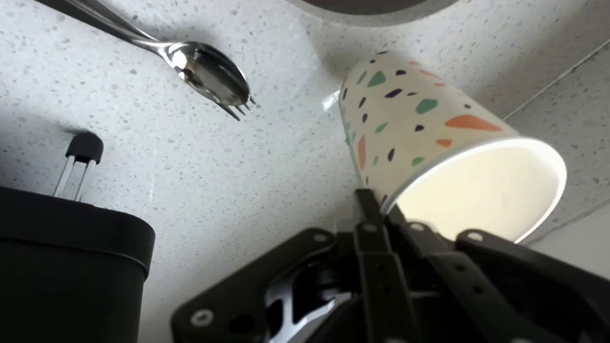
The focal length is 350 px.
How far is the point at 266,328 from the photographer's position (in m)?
0.09

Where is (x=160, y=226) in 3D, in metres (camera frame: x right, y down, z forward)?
(-0.140, 0.053, 0.341)

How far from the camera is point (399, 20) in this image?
22.9 centimetres

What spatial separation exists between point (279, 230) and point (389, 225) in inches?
10.18

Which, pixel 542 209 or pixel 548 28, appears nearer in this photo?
pixel 542 209

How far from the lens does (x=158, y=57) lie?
0.22 meters

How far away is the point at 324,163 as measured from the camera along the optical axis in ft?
1.04

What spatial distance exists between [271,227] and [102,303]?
0.20m

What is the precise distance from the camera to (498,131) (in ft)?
0.45

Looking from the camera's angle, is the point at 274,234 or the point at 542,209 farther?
the point at 274,234

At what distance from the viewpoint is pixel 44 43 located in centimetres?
19.8

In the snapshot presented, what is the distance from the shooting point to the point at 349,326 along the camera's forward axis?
8.4cm

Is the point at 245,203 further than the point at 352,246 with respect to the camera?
Yes

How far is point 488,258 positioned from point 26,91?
10.29 inches

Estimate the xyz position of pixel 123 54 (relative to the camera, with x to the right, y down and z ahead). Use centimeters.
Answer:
(-10.7, -6.9, 21.0)

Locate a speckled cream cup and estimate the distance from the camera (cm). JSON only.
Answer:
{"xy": [405, 118], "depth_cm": 15.9}

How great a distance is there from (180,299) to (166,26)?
0.38 metres

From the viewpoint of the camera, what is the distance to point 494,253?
0.11 meters
